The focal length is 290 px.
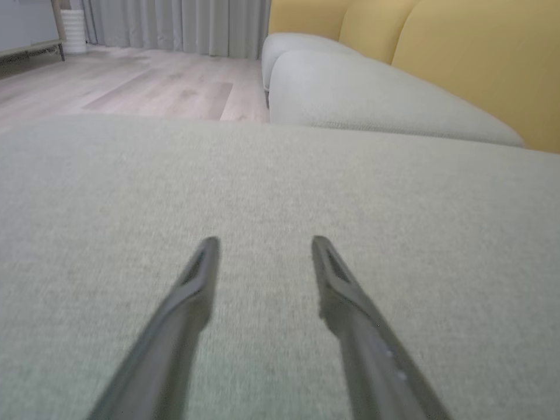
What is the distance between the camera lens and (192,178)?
0.251m

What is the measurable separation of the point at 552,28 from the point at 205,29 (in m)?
3.385

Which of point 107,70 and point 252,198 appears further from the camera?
point 107,70

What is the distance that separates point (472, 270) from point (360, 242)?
0.077 metres

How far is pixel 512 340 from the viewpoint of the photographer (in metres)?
0.162

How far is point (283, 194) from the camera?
9.64 inches

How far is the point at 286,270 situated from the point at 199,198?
0.096 meters

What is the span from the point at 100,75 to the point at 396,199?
2528 mm

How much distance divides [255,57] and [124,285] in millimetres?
3823

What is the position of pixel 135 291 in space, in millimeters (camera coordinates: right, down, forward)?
(-82, 46, 155)

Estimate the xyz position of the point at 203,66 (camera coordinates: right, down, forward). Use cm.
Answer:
(-74.4, -138.5, 277.2)

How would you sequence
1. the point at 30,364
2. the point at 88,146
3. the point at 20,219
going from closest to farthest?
the point at 30,364
the point at 20,219
the point at 88,146

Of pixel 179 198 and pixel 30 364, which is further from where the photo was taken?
pixel 179 198

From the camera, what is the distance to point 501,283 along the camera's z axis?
0.194 m

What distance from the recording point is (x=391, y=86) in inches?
32.12

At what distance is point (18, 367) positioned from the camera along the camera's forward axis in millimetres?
117

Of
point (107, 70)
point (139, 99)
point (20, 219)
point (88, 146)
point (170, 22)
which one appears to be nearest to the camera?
point (20, 219)

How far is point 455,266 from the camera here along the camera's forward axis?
0.200 m

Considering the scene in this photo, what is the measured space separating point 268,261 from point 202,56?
12.139ft

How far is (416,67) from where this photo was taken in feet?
4.324

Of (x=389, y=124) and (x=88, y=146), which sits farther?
(x=389, y=124)

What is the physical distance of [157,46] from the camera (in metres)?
3.303

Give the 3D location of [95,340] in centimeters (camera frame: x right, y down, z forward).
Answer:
(-9.1, 6.5, 13.2)
